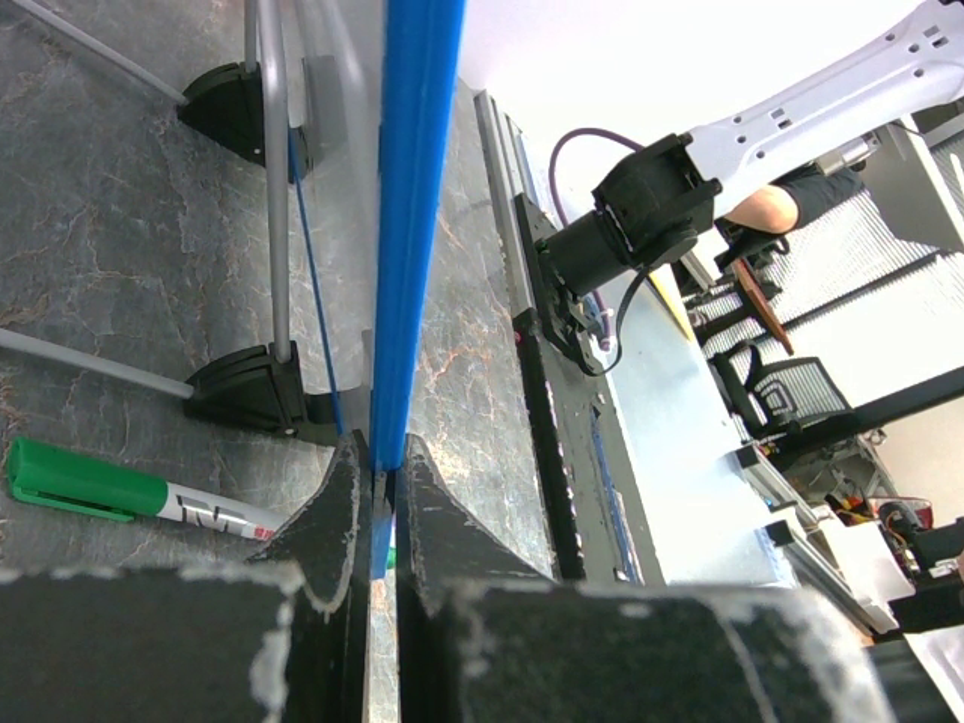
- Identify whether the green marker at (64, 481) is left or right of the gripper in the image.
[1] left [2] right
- 1
